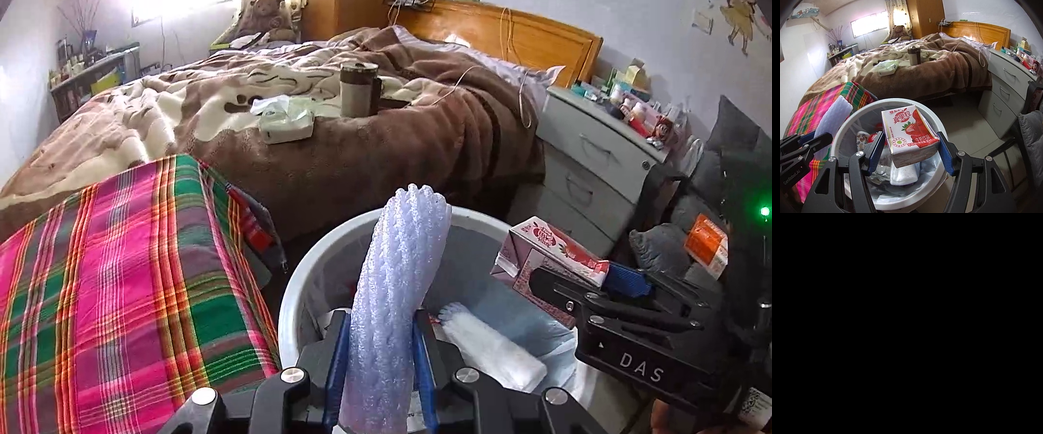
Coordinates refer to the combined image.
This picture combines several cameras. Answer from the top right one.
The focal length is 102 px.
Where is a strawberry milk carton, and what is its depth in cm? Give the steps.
Location: (909, 131)
Edges: (886, 141), (931, 127)
Size in pixels = √((931 − 886)² + (141 − 127)²) = 47 px
Physical size ≈ 5.1 cm
Distance = focal length × physical size ÷ size in pixels = 102 × 5.1 ÷ 47 = 11.1 cm
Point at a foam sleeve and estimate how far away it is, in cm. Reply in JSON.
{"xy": [832, 118], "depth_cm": 11.2}
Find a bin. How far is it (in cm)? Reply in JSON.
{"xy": [934, 118], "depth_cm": 18.7}
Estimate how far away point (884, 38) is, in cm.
205.4
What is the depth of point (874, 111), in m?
0.254
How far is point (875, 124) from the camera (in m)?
0.275
